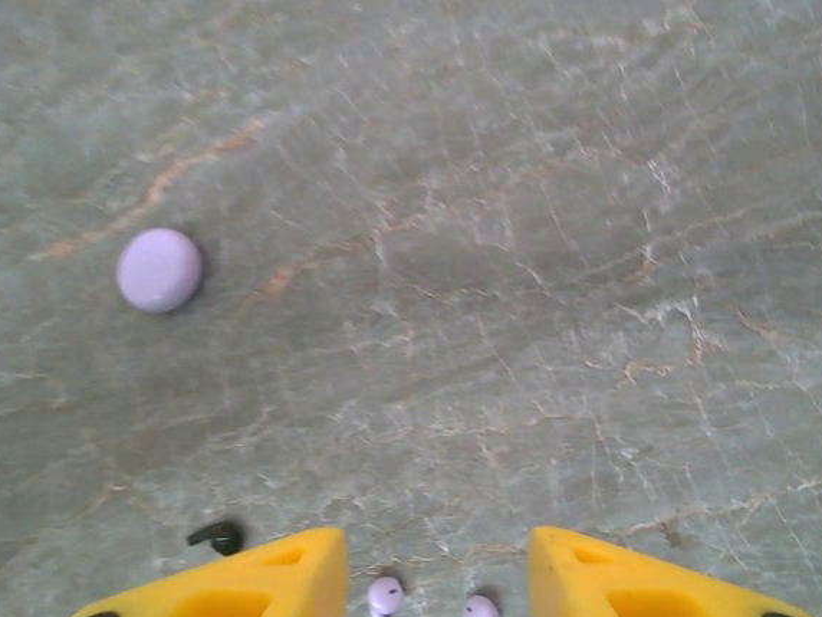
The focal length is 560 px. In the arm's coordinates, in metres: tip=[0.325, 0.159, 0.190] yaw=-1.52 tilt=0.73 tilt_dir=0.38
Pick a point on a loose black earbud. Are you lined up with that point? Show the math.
Loose black earbud: at (219, 538)
Where the gripper would land if it went straight down: (541, 501)
Offset right in the picture ~ -0.164 m
Offset up in the picture ~ -0.021 m
Picture right, in the arm's axes = (cos(yaw), sin(yaw)) = (cos(-1.52), sin(-1.52)) = (0.051, -0.999)
Picture up, in the arm's axes = (-sin(yaw), cos(yaw)) = (0.999, 0.051)
Move = offset right * picture right + offset up * picture up = -0.164 * (0.051, -0.999) + (-0.021) * (0.999, 0.051) = (-0.029, 0.163) m
Target = tip + move = (0.325, 0.159) + (-0.029, 0.163) = (0.296, 0.322) m
Length of the move = sqrt((-0.029)**2 + 0.163**2) = 0.166 m
Lined up (within 0.02 m)? 0.166 >= 0.02, so no
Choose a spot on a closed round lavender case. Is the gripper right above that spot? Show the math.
Closed round lavender case: at (160, 269)
Where the gripper would land if it went straight down: (541, 501)
Offset right in the picture ~ -0.204 m
Offset up in the picture ~ 0.124 m
Picture right, in the arm's axes = (cos(yaw), sin(yaw)) = (cos(-1.52), sin(-1.52)) = (0.051, -0.999)
Picture up, in the arm's axes = (-sin(yaw), cos(yaw)) = (0.999, 0.051)
Move = offset right * picture right + offset up * picture up = -0.204 * (0.051, -0.999) + 0.124 * (0.999, 0.051) = (0.113, 0.210) m
Target = tip + move = (0.325, 0.159) + (0.113, 0.210) = (0.438, 0.369) m
Length of the move = sqrt(0.113**2 + 0.210**2) = 0.238 m
Lined up (within 0.02 m)? 0.238 >= 0.02, so no
